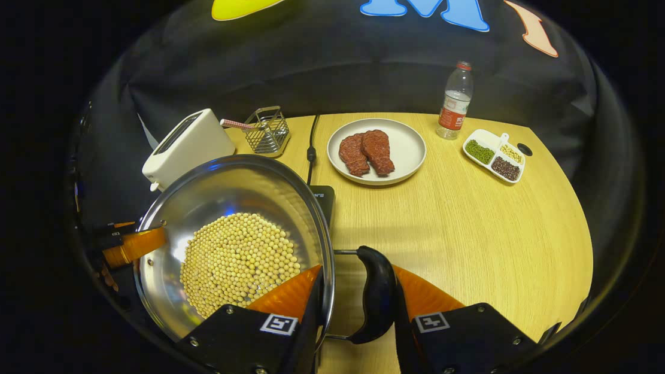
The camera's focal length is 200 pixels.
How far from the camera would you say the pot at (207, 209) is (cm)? approx. 24.1 centimeters
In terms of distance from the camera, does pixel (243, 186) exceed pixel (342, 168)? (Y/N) N
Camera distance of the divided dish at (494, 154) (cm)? approx. 32.5 centimeters
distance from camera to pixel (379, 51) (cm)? approx. 35.7 centimeters
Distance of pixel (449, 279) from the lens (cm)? approx. 21.7 centimeters
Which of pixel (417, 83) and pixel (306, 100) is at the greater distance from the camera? pixel (306, 100)
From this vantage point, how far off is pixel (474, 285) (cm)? approx. 19.5 centimeters
